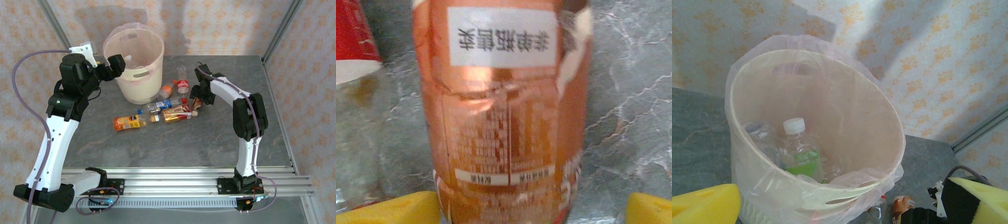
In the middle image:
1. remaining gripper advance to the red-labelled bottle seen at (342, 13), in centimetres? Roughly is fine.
4
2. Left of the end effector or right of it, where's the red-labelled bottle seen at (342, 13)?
left
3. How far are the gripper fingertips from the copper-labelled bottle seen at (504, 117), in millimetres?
44
